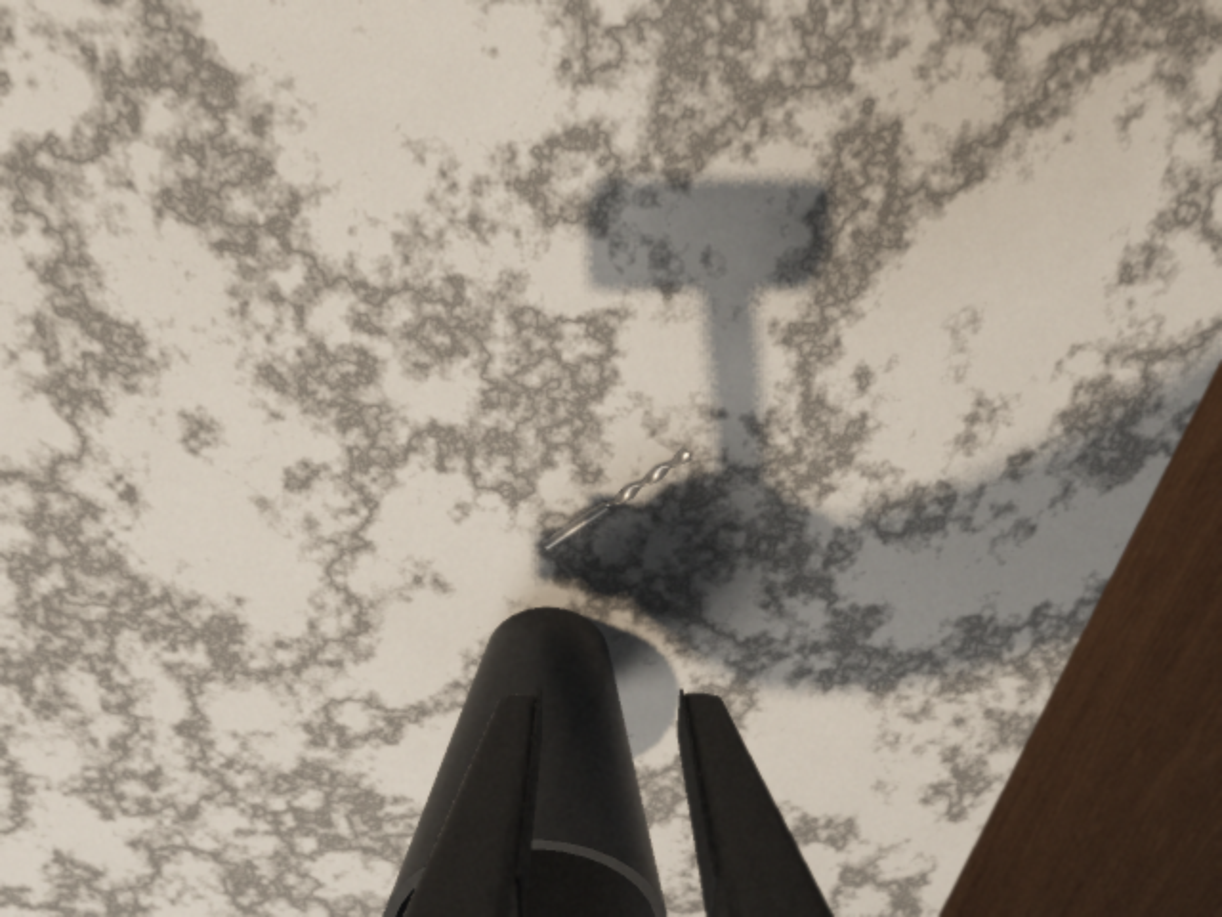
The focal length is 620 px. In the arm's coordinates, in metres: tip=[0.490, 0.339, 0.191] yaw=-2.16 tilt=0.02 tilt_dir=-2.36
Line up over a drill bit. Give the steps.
Drill bit: pixel (610, 505)
Going straight down, the gripper lands at: (596, 467)
Offset right in the picture ≈ 0.005 m
Offset up in the picture ≈ -0.012 m
Picture right, in the arm's axes = (cos(yaw), sin(yaw)) = (cos(-2.16), sin(-2.16)) = (-0.556, -0.831)
Picture up, in the arm's axes = (-sin(yaw), cos(yaw)) = (0.831, -0.556)
Move = offset right · picture right + offset up · picture up = 0.005 · (-0.556, -0.831) + (-0.012) · (0.831, -0.556) = (-0.013, 0.003) m
Target = tip + move = (0.490, 0.339) + (-0.013, 0.003) = (0.477, 0.342) m
Length of the move = √((-0.013)² + 0.003²) = 0.013 m
Lined up before the move (within 0.02 m)? 0.013 < 0.02, so yes
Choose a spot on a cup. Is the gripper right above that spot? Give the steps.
Cup: pixel (571, 774)
Going straight down, the gripper lands at: (596, 467)
Offset right in the picture ≈ -0.007 m
Offset up in the picture ≈ -0.052 m
Picture right, in the arm's axes = (cos(yaw), sin(yaw)) = (cos(-2.16), sin(-2.16)) = (-0.556, -0.831)
Picture up, in the arm's axes = (-sin(yaw), cos(yaw)) = (0.831, -0.556)
Move = offset right · picture right + offset up · picture up = -0.007 · (-0.556, -0.831) + (-0.052) · (0.831, -0.556) = (-0.039, 0.035) m
Target = tip + move = (0.490, 0.339) + (-0.039, 0.035) = (0.451, 0.374) m
Length of the move = √((-0.039)² + 0.035²) = 0.052 m
Lined up (within 0.02 m)? 0.052 ≥ 0.02, so no
